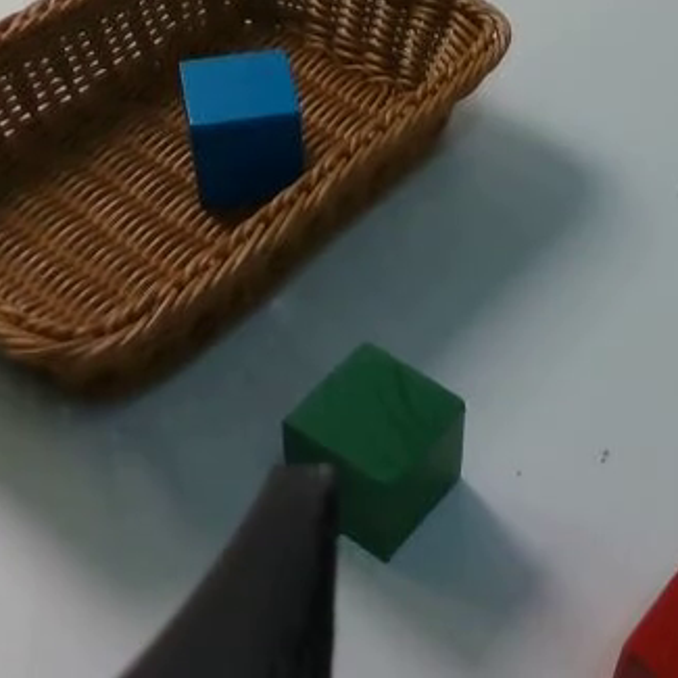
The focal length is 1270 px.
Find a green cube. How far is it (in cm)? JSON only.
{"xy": [374, 445], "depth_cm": 45.6}
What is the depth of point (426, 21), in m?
0.646
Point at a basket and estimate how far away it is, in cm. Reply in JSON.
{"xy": [38, 328], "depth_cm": 46.9}
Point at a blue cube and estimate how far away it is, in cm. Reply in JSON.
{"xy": [240, 122], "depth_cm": 56.3}
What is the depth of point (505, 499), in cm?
50.1
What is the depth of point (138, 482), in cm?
50.3
